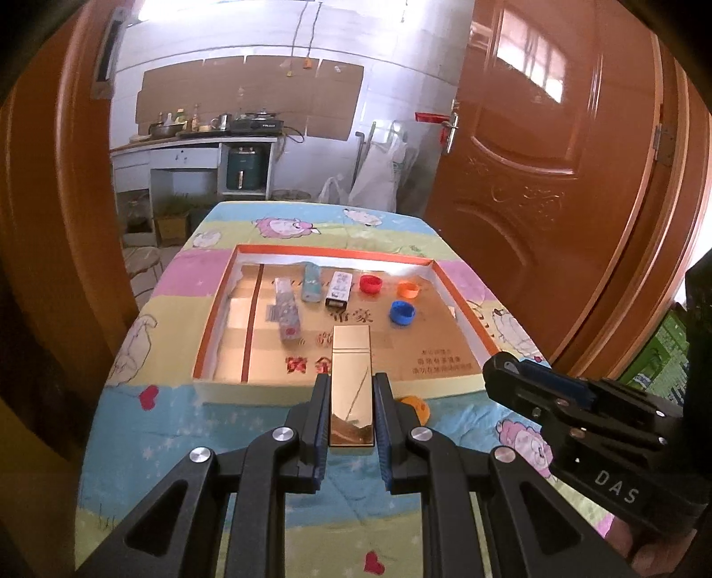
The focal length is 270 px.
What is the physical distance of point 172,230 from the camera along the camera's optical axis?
1.50 m

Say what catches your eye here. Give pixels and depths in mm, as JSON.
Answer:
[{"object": "shallow cardboard tray", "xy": [430, 337], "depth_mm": 311}, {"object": "long gold bar", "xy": [351, 369], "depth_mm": 119}]

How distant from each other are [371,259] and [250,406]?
0.894 ft

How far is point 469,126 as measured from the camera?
77.5 centimetres

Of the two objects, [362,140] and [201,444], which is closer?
[201,444]

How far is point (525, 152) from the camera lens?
565 mm

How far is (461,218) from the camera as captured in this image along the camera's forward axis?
2.938 ft

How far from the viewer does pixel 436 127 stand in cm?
148.1

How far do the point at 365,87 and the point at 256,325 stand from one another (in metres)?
2.14

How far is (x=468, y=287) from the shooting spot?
44.5 cm

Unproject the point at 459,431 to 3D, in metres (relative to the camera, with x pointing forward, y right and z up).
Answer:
(0.219, 0.096, -0.109)

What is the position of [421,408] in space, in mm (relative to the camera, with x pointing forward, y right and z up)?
(223, 59, -85)

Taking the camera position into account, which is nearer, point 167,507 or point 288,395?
point 167,507

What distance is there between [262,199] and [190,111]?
3.399 feet

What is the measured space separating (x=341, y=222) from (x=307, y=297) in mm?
300

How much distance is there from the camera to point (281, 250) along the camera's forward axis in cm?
36.4

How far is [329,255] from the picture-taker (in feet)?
1.25

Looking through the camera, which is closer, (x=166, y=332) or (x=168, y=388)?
(x=168, y=388)
